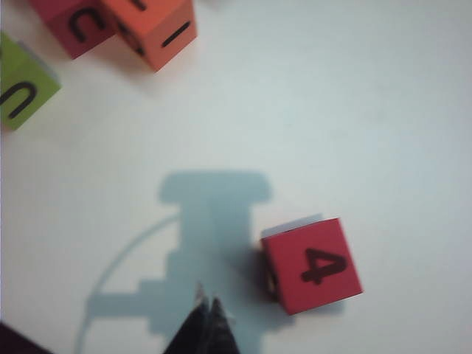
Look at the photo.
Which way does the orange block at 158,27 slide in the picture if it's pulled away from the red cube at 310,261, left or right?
Left.
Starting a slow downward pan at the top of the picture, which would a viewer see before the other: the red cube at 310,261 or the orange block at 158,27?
The orange block.
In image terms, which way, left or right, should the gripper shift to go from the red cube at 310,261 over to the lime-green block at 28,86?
Left.
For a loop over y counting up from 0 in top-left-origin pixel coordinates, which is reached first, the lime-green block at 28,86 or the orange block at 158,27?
The orange block.
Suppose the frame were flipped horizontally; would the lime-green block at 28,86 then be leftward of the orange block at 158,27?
No.
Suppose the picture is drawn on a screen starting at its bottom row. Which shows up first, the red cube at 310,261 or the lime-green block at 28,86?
The red cube.
